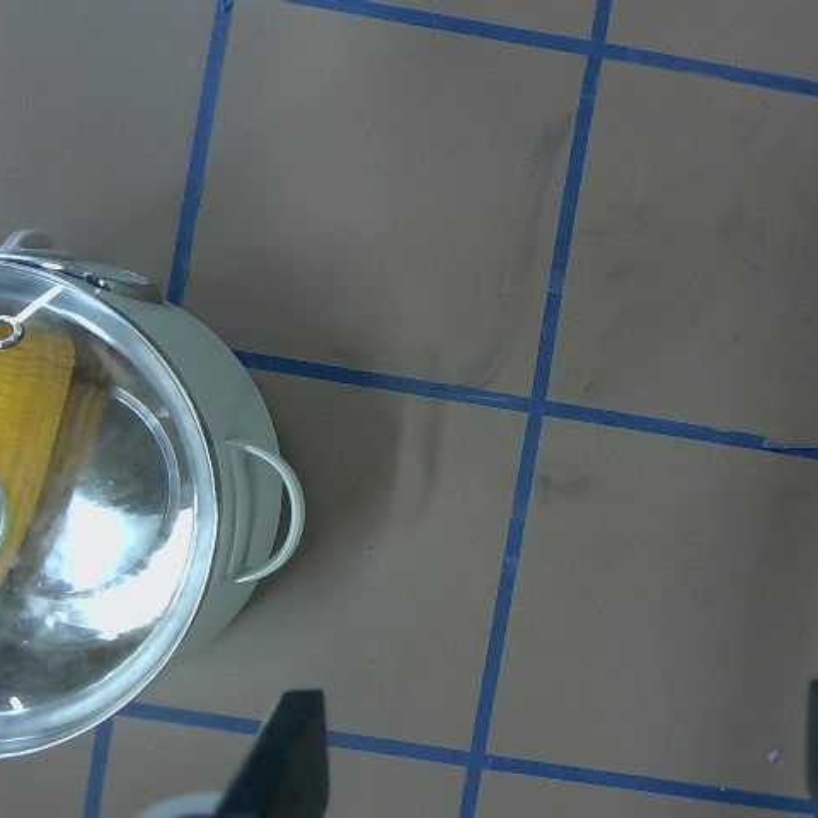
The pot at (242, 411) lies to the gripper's left.
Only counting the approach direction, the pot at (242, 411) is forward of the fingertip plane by 284 millimetres.
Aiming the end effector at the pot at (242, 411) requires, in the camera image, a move up.
